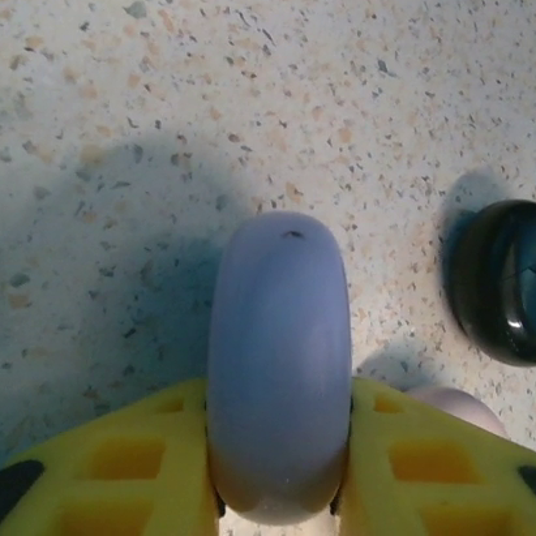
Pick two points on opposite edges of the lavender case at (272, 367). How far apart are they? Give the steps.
Real size ≈ 1.9 cm
Edges: (207, 366), (351, 370)
Size in pixels = √((351 - 207)² + (370 - 366)²) = 144 px
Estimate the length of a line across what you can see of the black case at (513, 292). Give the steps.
Real size ≈ 4.6 cm
Edges: (513, 201), (513, 364)
Size in pixels = 364 - 201 = 163 px
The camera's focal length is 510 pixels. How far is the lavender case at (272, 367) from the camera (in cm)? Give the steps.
Distance = focal length × real size / size in pixels = 510 × 1.9 / 144 = 6.7 cm
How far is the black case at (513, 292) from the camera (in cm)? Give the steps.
Distance = focal length × real size / size in pixels = 510 × 4.6 / 163 = 14.4 cm
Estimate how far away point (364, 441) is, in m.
0.066
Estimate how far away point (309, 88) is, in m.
0.128
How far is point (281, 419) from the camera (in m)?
0.062
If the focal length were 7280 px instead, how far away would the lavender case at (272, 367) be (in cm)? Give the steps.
Distance = focal length × real size / size in pixels = 7280 × 1.9 / 144 = 96.1 cm
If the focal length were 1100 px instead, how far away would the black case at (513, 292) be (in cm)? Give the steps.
Distance = focal length × real size / size in pixels = 1100 × 4.6 / 163 = 31.0 cm
